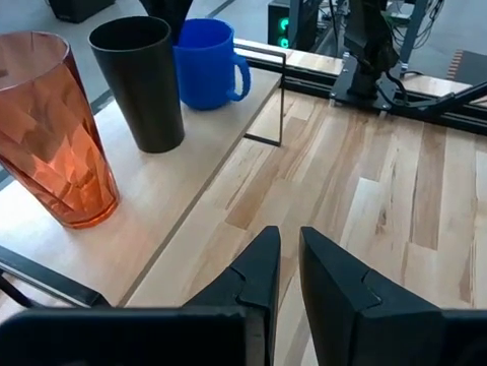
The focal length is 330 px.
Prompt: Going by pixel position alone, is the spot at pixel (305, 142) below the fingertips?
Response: No.

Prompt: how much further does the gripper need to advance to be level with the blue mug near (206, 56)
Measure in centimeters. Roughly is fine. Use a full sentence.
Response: For the fingertips to be even with the blue mug near (206, 56), the arm must advance 33 cm.

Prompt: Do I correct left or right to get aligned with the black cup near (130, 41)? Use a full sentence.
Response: Horizontally, the black cup near (130, 41) is offset from the gripper to the left.

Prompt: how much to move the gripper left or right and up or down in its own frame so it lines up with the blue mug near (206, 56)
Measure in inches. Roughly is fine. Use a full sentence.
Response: The sideways and vertical offset from the gripper's axis to the blue mug near (206, 56) is 3 in left and 3 in up.

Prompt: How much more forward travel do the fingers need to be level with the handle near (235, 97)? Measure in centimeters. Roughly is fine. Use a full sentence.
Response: The along-axis distance from the fingertips to the handle near (235, 97) works out to 37 cm.

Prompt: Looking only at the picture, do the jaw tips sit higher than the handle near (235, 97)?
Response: No.

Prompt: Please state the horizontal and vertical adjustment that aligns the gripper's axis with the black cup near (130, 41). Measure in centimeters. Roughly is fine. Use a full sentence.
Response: The sideways and vertical offset from the gripper's axis to the black cup near (130, 41) is 15 cm left and 8 cm up.

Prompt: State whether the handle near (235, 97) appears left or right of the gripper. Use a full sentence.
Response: With the gripper as reference, the handle near (235, 97) sits to the left.

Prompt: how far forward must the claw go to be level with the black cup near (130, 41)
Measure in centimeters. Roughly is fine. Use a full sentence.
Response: The axial distance from the jaws to the black cup near (130, 41) is 27 cm.

